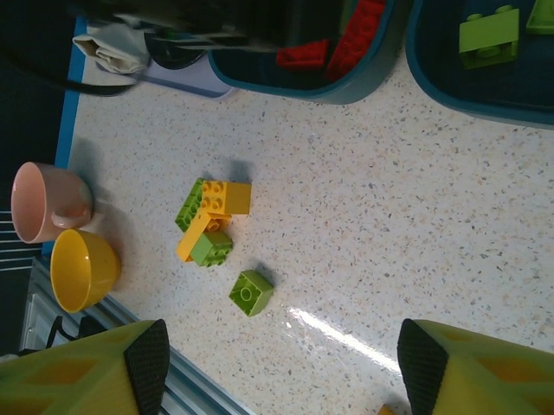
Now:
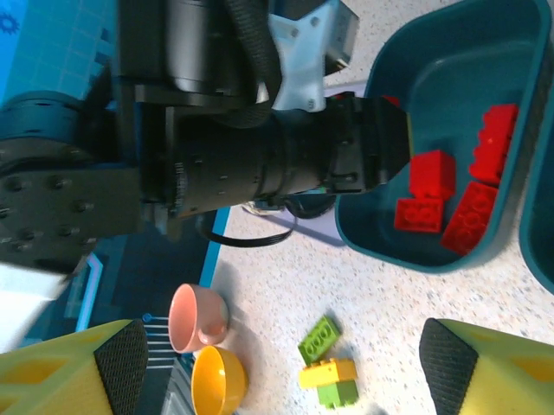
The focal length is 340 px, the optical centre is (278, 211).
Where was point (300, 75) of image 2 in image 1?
out of view
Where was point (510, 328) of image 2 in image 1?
[384, 161]
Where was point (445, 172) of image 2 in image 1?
out of view
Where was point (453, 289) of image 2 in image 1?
[333, 130]
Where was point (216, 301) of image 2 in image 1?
[74, 182]
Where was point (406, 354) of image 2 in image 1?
[285, 203]
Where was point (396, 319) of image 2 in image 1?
[276, 170]
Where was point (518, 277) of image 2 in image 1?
[396, 109]
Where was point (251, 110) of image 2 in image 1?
out of view
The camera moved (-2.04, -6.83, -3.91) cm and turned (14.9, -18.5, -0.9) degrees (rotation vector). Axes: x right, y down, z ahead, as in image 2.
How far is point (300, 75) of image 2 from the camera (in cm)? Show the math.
Match in image 1: out of view, so can't triangulate
Estimated depth ≈ 22.3 cm
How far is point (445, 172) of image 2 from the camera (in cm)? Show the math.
Match in image 1: out of view, so can't triangulate
Estimated depth ≈ 32.3 cm
